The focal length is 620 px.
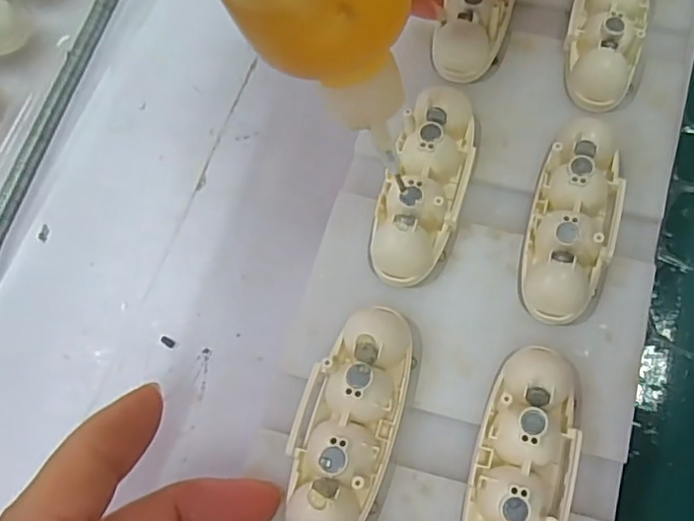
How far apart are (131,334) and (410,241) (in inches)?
3.87

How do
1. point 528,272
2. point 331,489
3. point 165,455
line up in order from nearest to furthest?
point 331,489 < point 528,272 < point 165,455

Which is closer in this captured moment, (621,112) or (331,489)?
(331,489)

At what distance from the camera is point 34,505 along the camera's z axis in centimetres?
13.1

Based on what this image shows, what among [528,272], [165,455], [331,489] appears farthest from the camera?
[165,455]

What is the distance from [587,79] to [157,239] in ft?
0.50

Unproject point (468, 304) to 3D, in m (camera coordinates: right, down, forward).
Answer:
(0.037, 0.013, 0.178)

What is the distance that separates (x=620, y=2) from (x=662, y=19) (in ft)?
0.08

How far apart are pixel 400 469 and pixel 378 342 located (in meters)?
0.04

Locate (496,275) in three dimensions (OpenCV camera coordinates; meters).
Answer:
(0.046, 0.005, 0.180)

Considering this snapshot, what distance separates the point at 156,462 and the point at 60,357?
1.90 inches

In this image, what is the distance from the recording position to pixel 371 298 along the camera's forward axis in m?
0.18

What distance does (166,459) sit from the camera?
0.19 meters

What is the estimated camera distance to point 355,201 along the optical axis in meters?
0.19

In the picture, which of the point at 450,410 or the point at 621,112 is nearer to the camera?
the point at 450,410

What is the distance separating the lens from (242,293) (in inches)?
8.27

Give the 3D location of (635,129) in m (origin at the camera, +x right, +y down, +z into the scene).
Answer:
(0.093, -0.042, 0.187)

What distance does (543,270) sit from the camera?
0.553 ft

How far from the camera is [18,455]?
0.20m

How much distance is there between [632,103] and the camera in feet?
0.63

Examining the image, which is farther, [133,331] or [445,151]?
[133,331]

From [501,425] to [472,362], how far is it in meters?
0.02

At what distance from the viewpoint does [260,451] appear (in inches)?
6.76
